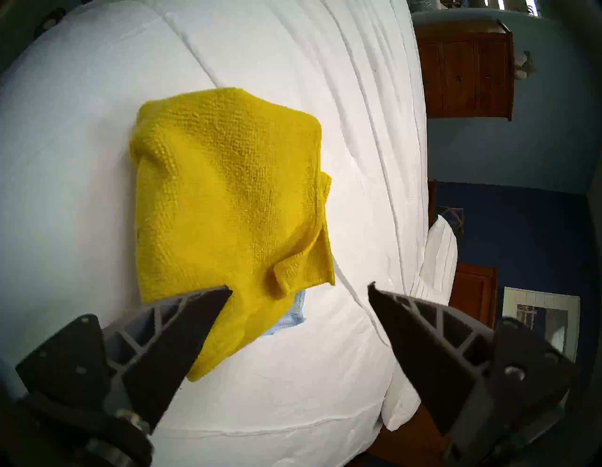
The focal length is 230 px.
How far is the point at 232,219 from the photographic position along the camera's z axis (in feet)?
0.41

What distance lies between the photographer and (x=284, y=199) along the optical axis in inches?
5.70

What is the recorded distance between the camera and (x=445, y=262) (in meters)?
1.26

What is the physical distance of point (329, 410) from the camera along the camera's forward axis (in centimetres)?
36.8

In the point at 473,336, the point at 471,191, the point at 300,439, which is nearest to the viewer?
the point at 473,336

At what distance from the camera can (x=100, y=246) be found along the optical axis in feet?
0.34

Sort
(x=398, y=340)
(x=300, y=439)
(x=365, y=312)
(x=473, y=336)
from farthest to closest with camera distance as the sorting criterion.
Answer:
(x=365, y=312)
(x=300, y=439)
(x=398, y=340)
(x=473, y=336)

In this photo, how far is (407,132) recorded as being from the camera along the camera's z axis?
54.6cm

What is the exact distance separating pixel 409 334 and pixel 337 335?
0.29 meters

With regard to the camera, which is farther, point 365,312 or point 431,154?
point 431,154

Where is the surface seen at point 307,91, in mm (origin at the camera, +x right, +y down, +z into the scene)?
(10, -143, 228)

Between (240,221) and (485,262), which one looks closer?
(240,221)

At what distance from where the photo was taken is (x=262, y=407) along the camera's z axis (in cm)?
21.1

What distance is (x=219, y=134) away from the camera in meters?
0.11

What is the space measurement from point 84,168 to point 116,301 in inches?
2.78

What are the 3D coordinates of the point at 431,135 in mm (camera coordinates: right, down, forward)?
(1282, -900, 2052)

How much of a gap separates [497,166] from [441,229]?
1.39 m

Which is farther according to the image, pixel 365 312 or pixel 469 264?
pixel 469 264

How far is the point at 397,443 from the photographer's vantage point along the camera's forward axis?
1206 millimetres

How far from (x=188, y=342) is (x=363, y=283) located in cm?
37.6

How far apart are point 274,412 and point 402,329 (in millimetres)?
231

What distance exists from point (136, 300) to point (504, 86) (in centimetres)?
197.7

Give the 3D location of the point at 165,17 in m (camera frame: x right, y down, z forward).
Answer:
(-0.090, -0.143, 0.121)
